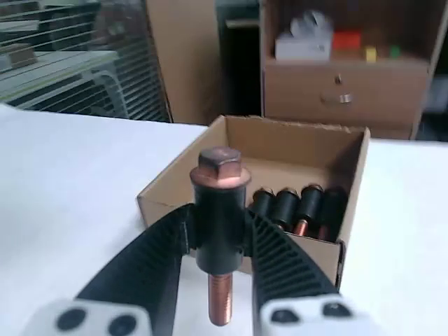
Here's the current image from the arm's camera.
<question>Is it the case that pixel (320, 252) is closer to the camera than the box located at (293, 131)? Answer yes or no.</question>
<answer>yes</answer>
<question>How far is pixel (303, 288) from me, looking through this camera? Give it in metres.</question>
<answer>0.087m</answer>
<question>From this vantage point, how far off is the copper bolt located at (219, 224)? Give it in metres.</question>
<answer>0.121m</answer>
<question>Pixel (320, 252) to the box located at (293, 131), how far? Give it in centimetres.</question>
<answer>17.6cm</answer>
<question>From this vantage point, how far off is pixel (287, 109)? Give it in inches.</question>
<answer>49.2in</answer>
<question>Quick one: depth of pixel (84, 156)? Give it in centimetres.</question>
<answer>38.0cm</answer>
